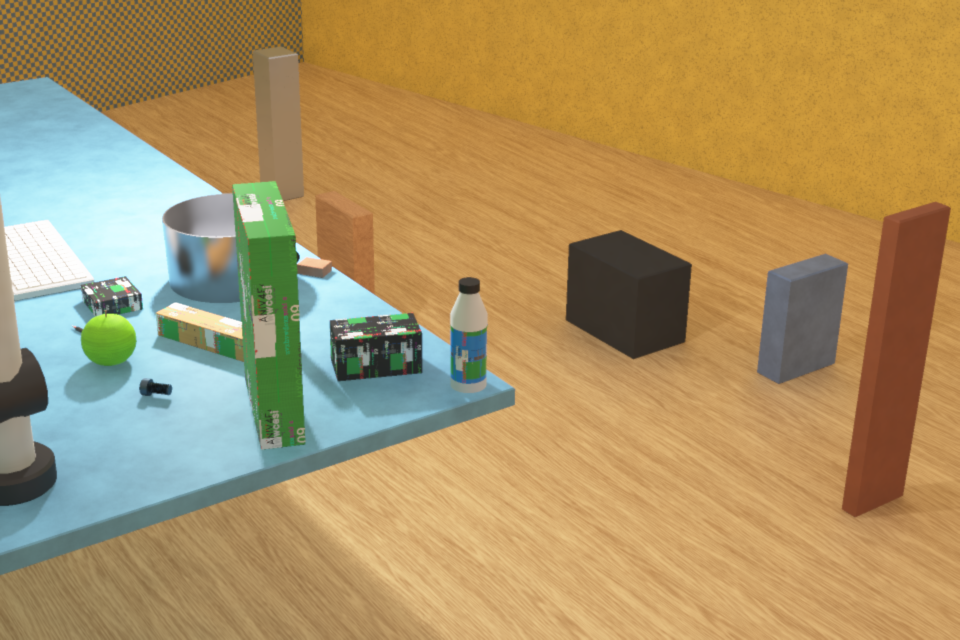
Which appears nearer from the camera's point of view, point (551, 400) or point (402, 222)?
point (551, 400)

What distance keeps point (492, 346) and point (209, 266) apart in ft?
5.703

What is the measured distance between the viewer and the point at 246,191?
6.106 ft

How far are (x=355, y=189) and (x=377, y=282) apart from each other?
32.82 inches

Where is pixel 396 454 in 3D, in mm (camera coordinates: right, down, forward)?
(-200, 322, 3359)

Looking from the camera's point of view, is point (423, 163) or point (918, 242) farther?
point (423, 163)

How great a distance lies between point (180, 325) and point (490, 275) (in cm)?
228.8

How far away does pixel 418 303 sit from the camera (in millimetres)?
4144

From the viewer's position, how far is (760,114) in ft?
16.380

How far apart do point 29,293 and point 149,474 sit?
0.613m

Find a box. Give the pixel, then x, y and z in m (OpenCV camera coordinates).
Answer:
[269,313], at (-0.264, -0.008, 1.759)

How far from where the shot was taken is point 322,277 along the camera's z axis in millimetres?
2347

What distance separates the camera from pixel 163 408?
76.23 inches

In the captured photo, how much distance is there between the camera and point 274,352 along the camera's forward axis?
1784 mm

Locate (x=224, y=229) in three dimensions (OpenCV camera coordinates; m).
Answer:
(-0.438, -0.155, 2.402)

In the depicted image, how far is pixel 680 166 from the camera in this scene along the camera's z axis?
5294 mm

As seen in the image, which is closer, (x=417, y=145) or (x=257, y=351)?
(x=257, y=351)

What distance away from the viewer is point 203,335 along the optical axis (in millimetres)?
2089
